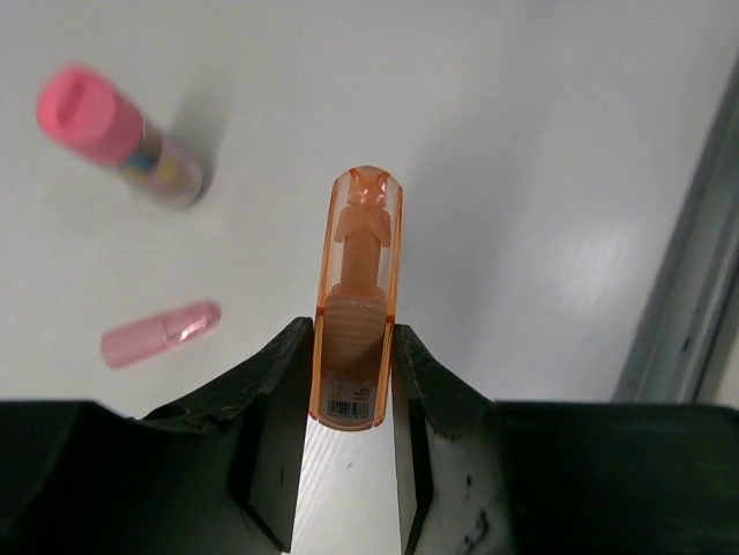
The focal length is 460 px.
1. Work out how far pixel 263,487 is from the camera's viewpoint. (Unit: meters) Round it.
roughly 0.05 meters
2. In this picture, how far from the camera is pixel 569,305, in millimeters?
roughly 331 millimeters
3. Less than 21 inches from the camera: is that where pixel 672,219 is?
yes
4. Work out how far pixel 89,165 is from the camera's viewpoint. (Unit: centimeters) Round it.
roughly 35 centimeters
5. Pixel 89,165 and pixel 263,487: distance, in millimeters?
roughly 373 millimeters
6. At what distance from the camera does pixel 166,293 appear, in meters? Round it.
roughly 0.33 meters
